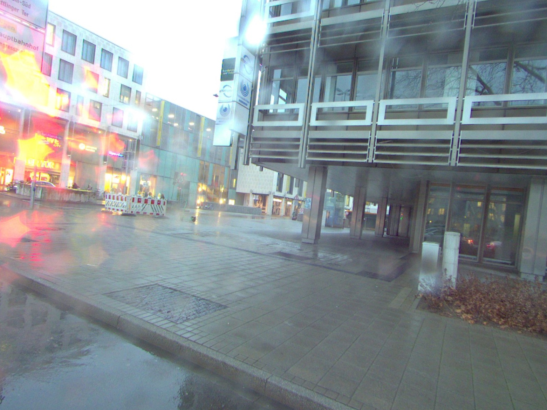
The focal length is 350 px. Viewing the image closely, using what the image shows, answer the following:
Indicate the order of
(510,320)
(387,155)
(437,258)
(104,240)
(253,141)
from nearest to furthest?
(510,320), (437,258), (104,240), (387,155), (253,141)

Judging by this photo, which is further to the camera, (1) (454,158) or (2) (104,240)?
(1) (454,158)

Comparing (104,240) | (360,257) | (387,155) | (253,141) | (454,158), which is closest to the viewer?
(104,240)

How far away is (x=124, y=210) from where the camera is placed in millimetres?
19119

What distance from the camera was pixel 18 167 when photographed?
4000 centimetres

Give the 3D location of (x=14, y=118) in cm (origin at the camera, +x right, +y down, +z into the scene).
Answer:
(-3163, -1009, 4207)

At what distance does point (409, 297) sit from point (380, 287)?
604 millimetres

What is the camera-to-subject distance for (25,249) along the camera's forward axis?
7.15m

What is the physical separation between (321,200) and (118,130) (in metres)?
44.9

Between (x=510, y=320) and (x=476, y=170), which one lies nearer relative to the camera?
(x=510, y=320)

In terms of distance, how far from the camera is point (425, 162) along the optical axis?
11013 millimetres

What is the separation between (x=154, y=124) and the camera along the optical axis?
195 ft

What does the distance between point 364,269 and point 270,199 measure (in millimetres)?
65840

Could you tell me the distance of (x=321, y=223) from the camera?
14399 millimetres

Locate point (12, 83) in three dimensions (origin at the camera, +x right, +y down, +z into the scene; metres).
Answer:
(-7.48, -3.35, 9.91)

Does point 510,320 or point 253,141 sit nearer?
point 510,320

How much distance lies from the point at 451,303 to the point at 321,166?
840cm

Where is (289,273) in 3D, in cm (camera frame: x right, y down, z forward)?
(34, 143, 742)

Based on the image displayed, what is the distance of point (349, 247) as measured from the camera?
14326 millimetres

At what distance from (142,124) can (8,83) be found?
152 ft

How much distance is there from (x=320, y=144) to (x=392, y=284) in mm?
6245

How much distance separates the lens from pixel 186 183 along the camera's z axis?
24926mm

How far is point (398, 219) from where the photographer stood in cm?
3394
